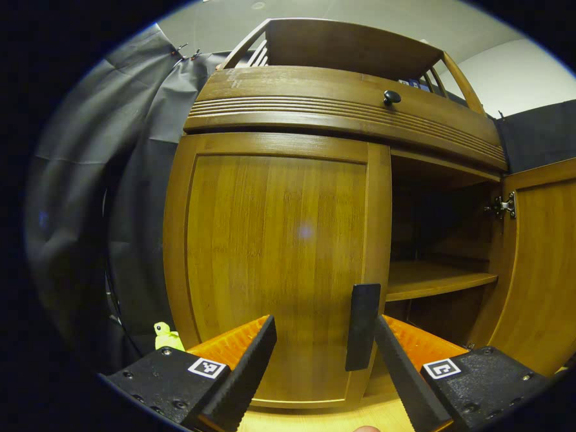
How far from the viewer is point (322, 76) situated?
0.23 m

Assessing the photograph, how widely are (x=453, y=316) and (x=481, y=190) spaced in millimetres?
359

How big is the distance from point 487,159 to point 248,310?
436 mm

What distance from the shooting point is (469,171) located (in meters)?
0.23

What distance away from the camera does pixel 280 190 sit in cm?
22.0

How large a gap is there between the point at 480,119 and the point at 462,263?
370mm

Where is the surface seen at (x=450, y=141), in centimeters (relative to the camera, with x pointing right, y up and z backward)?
(22.8, 13.2, -21.4)

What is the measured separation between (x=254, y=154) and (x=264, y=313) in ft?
0.66

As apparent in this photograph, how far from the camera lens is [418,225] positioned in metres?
0.56

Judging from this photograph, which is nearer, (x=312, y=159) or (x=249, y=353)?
(x=249, y=353)

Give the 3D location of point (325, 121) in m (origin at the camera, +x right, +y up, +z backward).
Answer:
(0.040, 0.128, -0.221)

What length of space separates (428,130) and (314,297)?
0.965ft

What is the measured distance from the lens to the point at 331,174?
0.721 ft

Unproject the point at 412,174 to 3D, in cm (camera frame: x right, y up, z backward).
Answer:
(21.5, 8.7, -30.9)

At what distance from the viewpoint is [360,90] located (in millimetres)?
229

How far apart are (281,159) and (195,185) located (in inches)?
4.11

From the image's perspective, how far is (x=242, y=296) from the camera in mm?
211

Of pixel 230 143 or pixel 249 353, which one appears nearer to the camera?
pixel 249 353

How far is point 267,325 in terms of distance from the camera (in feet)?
0.43

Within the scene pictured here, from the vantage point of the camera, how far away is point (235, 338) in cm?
10.7

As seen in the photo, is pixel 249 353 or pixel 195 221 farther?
pixel 195 221
